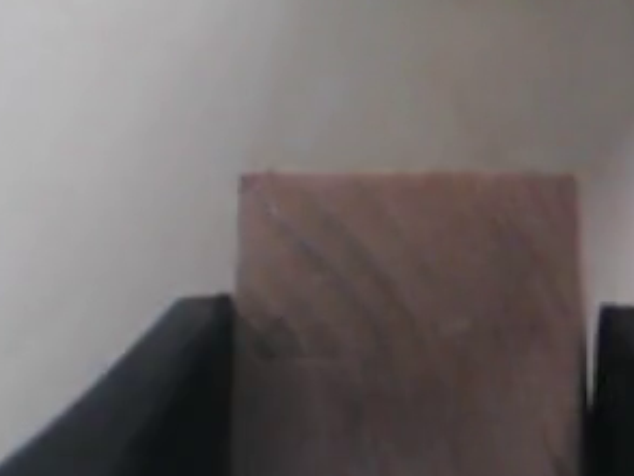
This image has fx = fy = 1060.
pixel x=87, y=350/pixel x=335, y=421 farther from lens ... Pixel x=87, y=350.
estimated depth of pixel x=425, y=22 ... 19.3 cm.
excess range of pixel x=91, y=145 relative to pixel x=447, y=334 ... 8.9 cm.
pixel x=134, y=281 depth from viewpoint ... 19.8 cm.
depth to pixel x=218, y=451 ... 11.1 cm.
